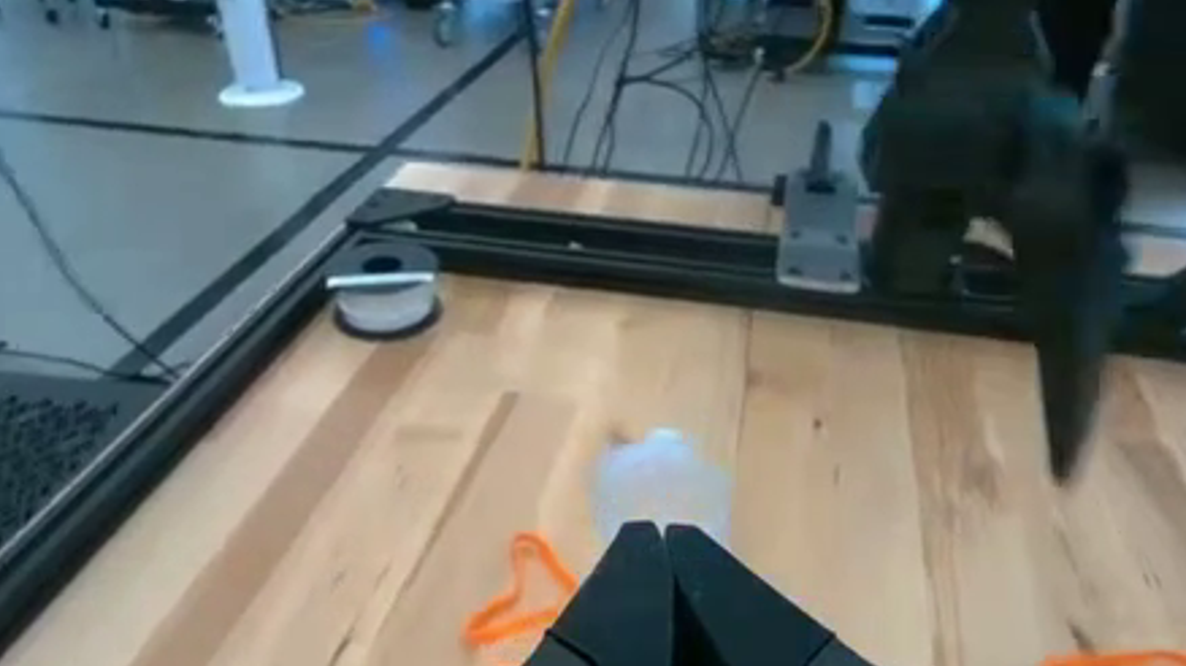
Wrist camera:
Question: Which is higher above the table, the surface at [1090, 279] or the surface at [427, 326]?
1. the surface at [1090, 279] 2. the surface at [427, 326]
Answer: 1

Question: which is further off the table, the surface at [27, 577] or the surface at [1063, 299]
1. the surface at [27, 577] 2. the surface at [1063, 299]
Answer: 2

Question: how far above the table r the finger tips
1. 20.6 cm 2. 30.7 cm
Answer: 1

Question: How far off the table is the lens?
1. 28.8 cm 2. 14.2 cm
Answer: 1

